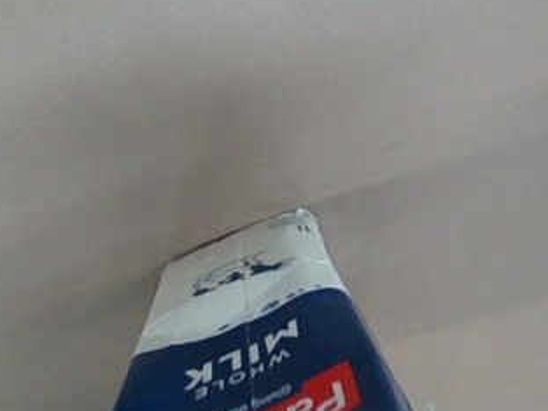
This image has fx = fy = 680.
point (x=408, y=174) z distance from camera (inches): 12.2
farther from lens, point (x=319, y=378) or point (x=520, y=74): point (x=520, y=74)
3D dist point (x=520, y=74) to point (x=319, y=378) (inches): 7.5
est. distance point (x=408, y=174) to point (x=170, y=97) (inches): 4.4
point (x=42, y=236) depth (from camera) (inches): 12.3
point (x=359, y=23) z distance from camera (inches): 11.4
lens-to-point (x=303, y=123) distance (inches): 11.9
